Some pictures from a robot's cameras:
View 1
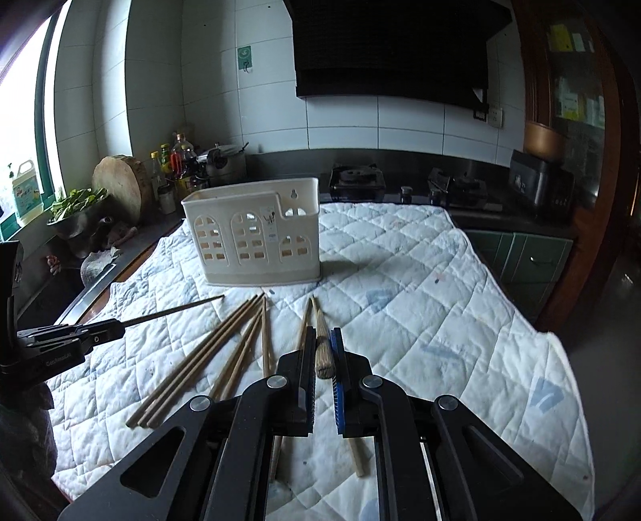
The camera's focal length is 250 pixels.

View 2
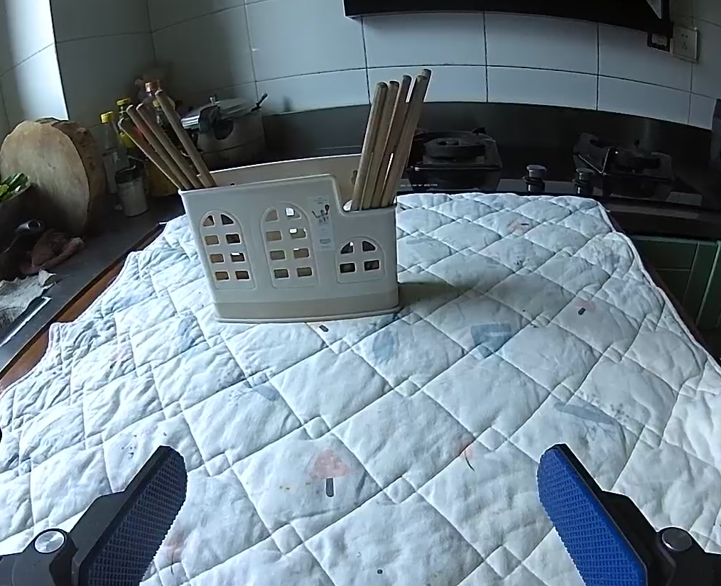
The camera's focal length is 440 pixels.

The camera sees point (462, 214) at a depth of 24.4 inches.
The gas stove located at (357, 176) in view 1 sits 33.1 inches from the camera.
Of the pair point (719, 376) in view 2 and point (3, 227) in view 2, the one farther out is point (3, 227) in view 2.
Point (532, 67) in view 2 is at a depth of 40.2 inches.
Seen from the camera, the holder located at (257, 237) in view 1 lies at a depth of 12.7 inches.
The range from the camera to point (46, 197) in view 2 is 30.2 inches.
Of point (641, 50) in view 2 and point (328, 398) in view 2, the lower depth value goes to point (328, 398) in view 2.
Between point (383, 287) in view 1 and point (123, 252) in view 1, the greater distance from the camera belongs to point (123, 252) in view 1.
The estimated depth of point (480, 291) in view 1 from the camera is 12.8 inches.
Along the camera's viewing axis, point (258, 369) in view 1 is 9.7 inches out.
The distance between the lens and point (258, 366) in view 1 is 9.8 inches.
